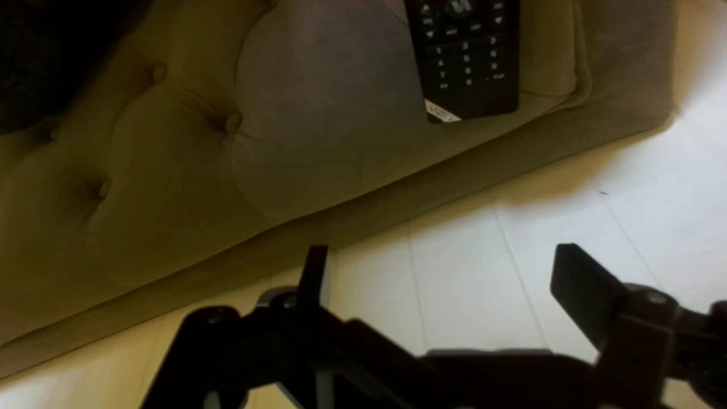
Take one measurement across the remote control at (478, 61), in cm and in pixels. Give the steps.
Real span ≈ 5.5 cm
Endpoints: (416, 61), (518, 61)
Span in pixels = 518 - 416 = 102 px
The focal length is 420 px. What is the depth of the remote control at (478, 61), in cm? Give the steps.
Depth = focal length · real span / span in pixels = 420 · 5.5 / 102 = 22.6 cm
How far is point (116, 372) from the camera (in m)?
0.48
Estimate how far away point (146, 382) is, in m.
0.45
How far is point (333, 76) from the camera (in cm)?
28.1
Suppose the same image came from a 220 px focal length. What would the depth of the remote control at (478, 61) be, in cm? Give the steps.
Depth = focal length · real span / span in pixels = 220 · 5.5 / 102 = 11.9 cm
